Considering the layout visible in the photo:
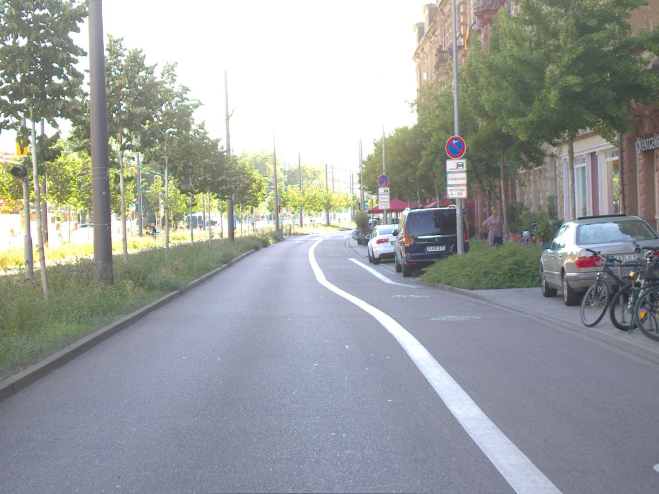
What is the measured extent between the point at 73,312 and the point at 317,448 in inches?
402

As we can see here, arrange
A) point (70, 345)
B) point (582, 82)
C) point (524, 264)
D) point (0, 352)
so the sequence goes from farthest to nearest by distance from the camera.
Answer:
point (524, 264) → point (582, 82) → point (70, 345) → point (0, 352)

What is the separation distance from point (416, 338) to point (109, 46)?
10.5m

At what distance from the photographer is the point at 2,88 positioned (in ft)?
71.2

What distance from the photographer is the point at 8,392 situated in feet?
39.9

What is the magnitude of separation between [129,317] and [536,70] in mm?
12428

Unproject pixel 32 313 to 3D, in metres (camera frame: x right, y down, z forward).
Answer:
(-3.99, 0.88, 18.90)

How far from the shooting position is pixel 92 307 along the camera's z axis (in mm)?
20670

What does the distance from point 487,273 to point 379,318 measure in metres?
8.57

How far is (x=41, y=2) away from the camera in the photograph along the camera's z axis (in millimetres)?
21195

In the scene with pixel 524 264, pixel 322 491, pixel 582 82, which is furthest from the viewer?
pixel 524 264

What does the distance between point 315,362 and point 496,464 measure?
677 cm

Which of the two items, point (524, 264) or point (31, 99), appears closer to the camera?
point (31, 99)

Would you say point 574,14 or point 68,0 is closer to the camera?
point 68,0

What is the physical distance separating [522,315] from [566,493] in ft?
51.3

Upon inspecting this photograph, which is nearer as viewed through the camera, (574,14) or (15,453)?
(15,453)

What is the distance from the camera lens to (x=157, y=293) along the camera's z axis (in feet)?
86.8

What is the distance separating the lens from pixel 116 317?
2211cm

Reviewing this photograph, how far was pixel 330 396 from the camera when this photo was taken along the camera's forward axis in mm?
12655

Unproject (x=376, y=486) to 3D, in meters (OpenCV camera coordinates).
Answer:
(0.28, 1.42, 8.42)

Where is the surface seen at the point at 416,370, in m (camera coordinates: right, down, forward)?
(0.91, 1.29, 14.86)

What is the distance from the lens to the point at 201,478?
873 centimetres

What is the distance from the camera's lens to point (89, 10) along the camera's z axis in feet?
70.2
